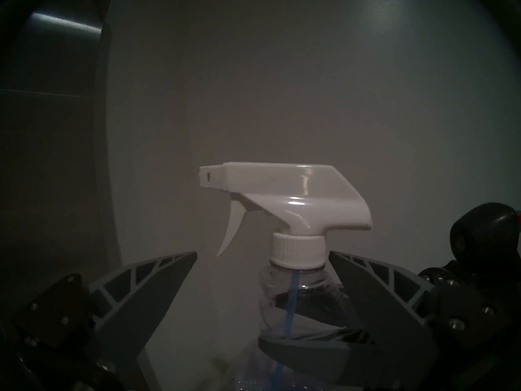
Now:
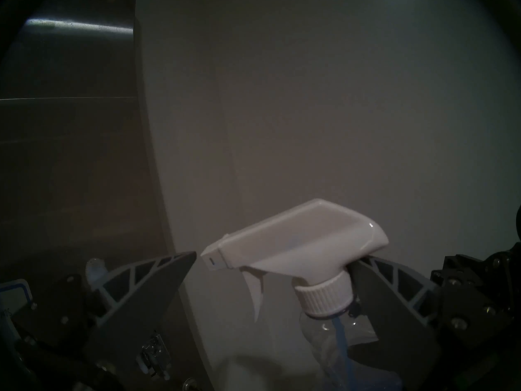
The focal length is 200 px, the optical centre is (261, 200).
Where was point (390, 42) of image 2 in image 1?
[355, 70]
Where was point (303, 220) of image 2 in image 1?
moved
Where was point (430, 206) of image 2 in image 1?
[382, 230]
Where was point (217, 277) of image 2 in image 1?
hidden
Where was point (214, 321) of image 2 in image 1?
[160, 337]
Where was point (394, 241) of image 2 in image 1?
hidden
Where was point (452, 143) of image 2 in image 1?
[407, 171]
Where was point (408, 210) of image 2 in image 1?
[360, 233]
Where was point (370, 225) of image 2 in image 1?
moved
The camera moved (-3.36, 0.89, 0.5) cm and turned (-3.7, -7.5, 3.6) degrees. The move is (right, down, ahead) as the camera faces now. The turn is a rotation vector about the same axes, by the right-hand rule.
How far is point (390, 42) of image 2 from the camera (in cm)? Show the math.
In image 1: (355, 70)
Lens distortion: too large to triangulate
Depth by eye ~ 32.0 cm
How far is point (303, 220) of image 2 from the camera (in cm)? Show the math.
In image 1: it moved, so can't triangulate
Depth by eye ~ 9.4 cm
